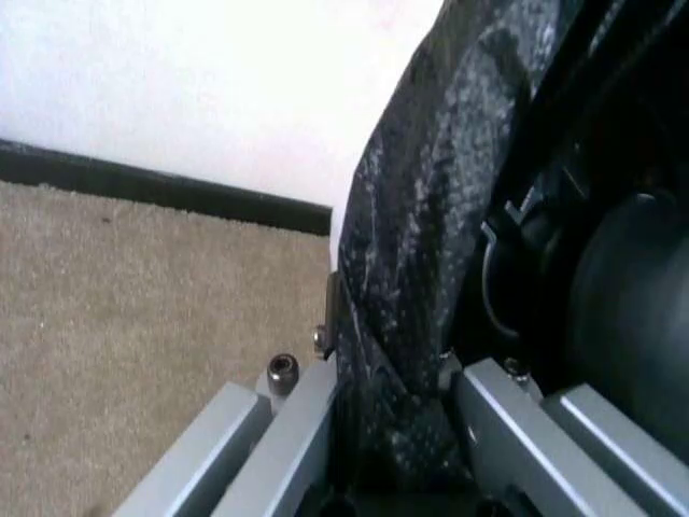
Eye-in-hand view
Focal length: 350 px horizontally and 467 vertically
Prompt: With point 92,148 as zero, what's the depth of point 314,224 (inches)? No need to be exact. Number only.
Response: 7

Prompt: Which is nearer to us in this shot, point 577,410 or point 183,283?
Response: point 577,410

Prompt: From where this photo was taken, how far away is point 417,425 (inches)? No need to be exact. Number only.
Response: 3

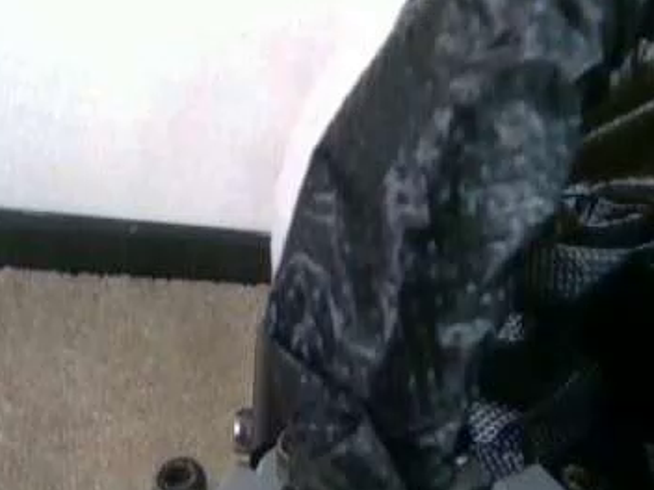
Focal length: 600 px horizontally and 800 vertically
Prompt: From where this photo was taken, how far away is point 13,468 (inches)? No need to be exact. Number only.
Response: 16

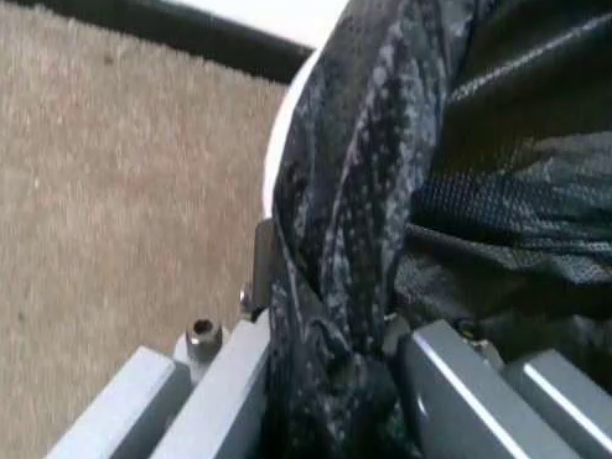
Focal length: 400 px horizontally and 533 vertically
Prompt: From where this photo was taken, how far away is point 135,62 (inches)? No need to be exact. Number only.
Response: 17

